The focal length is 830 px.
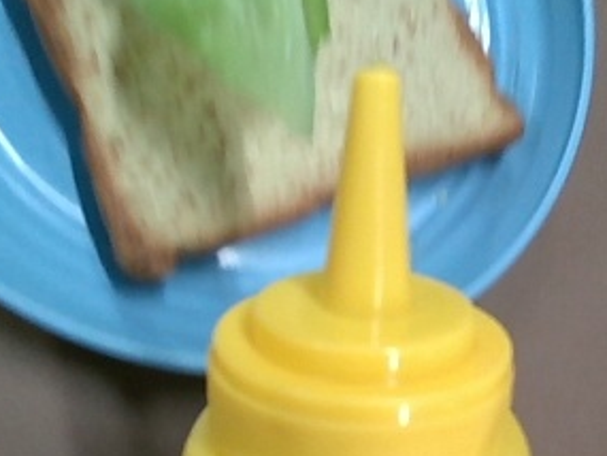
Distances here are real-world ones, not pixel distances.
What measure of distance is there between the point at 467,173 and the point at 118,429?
0.119 meters

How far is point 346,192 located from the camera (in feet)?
0.312

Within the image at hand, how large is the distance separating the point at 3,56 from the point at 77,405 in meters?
0.087

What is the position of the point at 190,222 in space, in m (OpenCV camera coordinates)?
(-0.027, -0.001, 0.206)

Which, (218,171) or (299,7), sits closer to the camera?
(299,7)

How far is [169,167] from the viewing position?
0.207 metres

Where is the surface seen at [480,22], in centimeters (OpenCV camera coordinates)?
(5.2, -5.9, 24.4)

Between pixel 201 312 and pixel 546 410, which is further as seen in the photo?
pixel 546 410

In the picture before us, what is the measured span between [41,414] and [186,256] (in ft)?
0.173

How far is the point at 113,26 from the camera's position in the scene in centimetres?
20.7

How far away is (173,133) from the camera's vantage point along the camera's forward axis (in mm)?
207

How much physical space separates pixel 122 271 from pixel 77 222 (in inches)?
0.66

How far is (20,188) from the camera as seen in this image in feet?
0.697

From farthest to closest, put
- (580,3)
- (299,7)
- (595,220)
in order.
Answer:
(595,220), (580,3), (299,7)

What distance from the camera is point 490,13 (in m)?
0.244

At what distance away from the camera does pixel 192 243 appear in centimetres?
20.5

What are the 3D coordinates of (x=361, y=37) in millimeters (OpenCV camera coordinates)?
(16, -49, 223)

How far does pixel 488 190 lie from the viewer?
23.5cm

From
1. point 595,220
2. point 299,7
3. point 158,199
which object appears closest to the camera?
point 299,7

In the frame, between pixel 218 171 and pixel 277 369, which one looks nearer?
pixel 277 369

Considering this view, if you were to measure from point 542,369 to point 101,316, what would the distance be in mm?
133

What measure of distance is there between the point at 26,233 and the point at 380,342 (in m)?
0.141

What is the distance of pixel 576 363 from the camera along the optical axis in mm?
252
